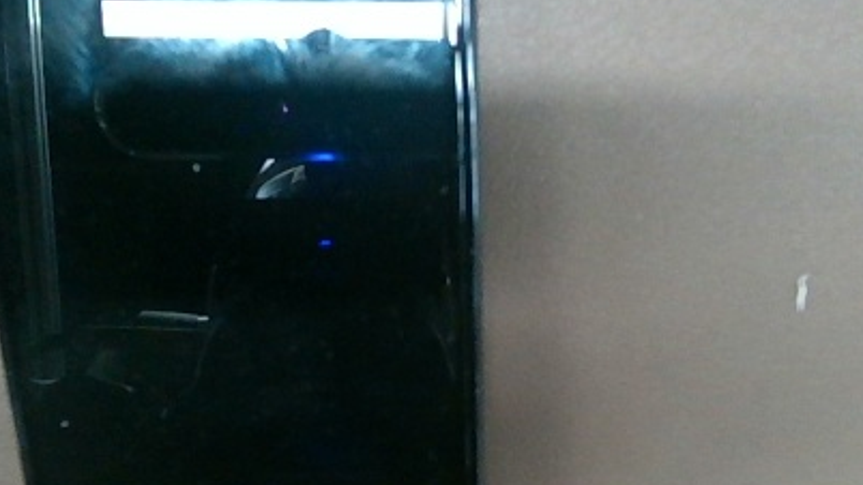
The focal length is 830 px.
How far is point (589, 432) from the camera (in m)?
0.140
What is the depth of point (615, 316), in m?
0.134
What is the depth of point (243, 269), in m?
0.121
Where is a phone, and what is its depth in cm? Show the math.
Pixel: (220, 129)
Edge pixels: (11, 398), (476, 391)
Span in the image = √((476 − 11)² + (398 − 391)²) = 465 px
True span ≈ 7.1 cm
Distance = focal length × true span ÷ span in the image = 830 × 7.1 ÷ 465 = 12.7 cm
